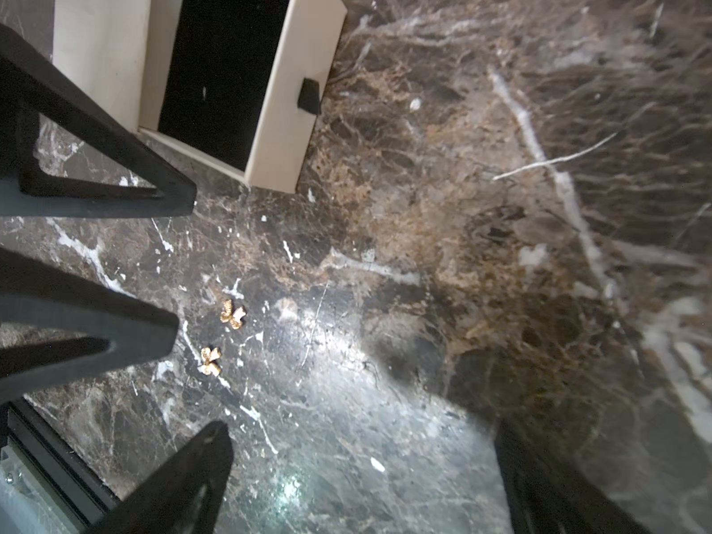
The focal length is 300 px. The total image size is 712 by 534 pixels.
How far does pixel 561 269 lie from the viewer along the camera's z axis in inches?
3.89

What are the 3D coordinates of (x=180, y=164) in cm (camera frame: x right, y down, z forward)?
(-10.1, -5.5, 17.5)

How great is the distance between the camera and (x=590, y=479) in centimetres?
10.0

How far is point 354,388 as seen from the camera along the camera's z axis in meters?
0.14

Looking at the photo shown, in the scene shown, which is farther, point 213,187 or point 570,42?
point 213,187

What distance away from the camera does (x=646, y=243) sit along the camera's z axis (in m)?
0.09

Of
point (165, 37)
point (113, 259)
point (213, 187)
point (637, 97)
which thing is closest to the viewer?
point (637, 97)

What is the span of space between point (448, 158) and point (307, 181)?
0.06 metres

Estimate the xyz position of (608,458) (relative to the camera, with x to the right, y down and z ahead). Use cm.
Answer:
(8.4, 5.9, 9.7)

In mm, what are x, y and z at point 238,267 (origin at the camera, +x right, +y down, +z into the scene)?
(-63, 0, 162)

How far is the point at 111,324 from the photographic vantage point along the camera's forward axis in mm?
80

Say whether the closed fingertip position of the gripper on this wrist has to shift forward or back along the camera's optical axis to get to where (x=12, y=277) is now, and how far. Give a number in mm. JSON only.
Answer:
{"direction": "back", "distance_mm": 30}

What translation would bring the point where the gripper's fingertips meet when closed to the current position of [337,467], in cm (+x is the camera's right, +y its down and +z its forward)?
(-1.2, 3.9, 4.9)

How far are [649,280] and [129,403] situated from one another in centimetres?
29.5

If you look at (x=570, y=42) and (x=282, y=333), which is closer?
(x=570, y=42)

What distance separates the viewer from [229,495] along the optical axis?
17.9cm

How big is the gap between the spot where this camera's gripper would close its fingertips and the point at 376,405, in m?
0.04

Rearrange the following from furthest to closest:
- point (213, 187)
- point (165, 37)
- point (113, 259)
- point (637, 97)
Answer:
point (113, 259)
point (213, 187)
point (165, 37)
point (637, 97)

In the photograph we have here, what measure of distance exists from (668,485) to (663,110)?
107 mm

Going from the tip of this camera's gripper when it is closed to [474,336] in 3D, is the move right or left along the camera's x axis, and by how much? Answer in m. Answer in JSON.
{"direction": "right", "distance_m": 0.042}

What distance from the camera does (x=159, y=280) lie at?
19.2cm

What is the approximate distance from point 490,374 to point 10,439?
458 millimetres

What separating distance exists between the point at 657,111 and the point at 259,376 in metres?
0.19

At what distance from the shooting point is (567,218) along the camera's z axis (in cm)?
9.7

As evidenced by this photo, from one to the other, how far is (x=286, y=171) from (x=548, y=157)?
0.330ft

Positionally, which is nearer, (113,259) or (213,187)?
(213,187)

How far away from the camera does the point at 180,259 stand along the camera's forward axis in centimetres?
18.1
